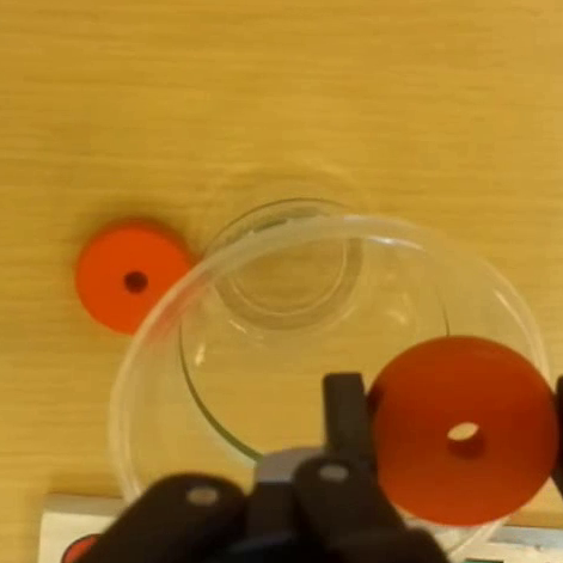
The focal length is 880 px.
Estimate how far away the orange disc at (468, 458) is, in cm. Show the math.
Actual size ~ 3.6 cm
Edges: (452, 337), (478, 524)
Size in pixels = sqrt((478 - 452)**2 + (524 - 337)**2) = 189 px
Depth = focal length * actual size / size in pixels = 880 * 3.6 / 189 = 16.8 cm
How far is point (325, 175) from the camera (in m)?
0.277
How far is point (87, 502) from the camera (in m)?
0.308
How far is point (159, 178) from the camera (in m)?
0.271
